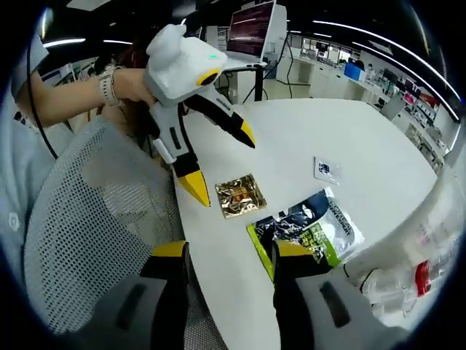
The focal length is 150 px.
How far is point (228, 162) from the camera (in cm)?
28.1
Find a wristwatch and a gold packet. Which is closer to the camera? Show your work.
Wristwatch: pixel (111, 96), depth ≈ 14.2 cm
Gold packet: pixel (240, 196), depth ≈ 23.0 cm
Comparison: 14.2 < 23.0
Closer: wristwatch
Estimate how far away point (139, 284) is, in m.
0.053
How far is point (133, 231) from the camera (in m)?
0.138
